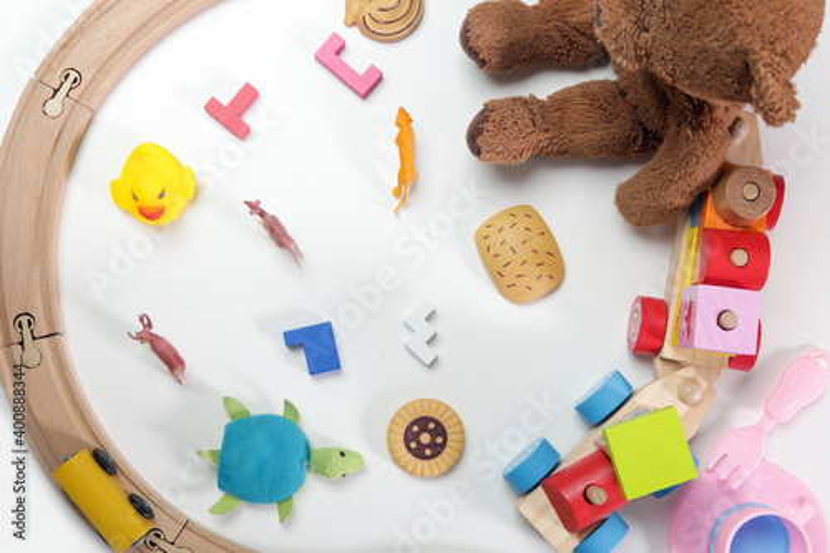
**Question:** what depth is the pink plastic toy at pixel (160, 349) at
Report lengths in inches.
**Answer:** 26.8 inches

**Question:** what depth is the wooden cookie toy at pixel (520, 254) at
Report lengths in inches.
**Answer:** 27.5 inches

**Question:** what depth is the orange dinosaur figurine at pixel (405, 156) at
Report lengths in inches.
**Answer:** 27.7 inches

